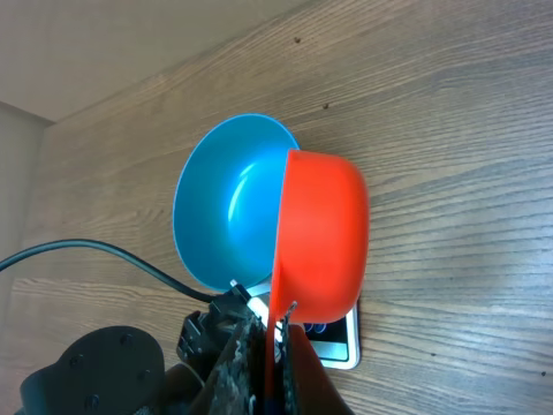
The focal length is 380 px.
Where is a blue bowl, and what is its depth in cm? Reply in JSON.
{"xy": [230, 182], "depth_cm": 42.5}
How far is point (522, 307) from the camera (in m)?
0.28
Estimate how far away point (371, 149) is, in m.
0.39
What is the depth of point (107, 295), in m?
0.61
